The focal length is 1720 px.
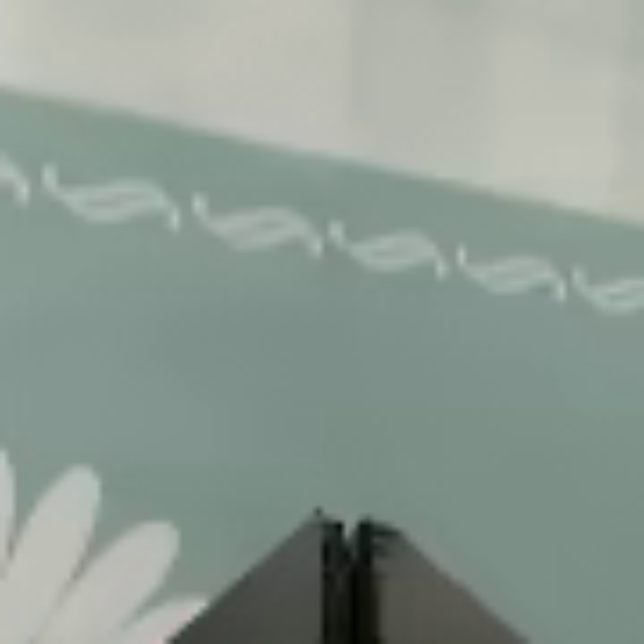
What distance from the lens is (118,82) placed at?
1.221 feet

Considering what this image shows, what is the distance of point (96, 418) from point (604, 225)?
5.72 inches

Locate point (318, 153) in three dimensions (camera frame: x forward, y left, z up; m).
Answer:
(0.395, 0.001, 0.039)

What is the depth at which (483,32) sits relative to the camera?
42.0 centimetres

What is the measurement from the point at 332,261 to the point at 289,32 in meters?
0.053

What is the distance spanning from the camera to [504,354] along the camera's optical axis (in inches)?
16.42

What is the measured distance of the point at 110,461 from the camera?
36.6 centimetres

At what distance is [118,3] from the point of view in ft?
1.224

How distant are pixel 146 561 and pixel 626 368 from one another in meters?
0.139

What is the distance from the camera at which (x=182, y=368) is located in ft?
1.232

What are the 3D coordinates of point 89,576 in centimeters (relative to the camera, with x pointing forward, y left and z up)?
(36.1, 4.8, -5.3)

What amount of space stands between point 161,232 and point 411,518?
0.295 feet

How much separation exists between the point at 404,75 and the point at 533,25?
0.041 metres

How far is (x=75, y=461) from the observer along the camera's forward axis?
0.362 meters

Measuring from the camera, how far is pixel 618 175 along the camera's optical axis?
437 millimetres

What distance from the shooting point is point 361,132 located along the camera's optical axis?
0.401m

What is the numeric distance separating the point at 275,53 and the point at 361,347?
70 millimetres

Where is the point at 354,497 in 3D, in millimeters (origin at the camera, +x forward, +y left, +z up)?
(394, -7, -40)
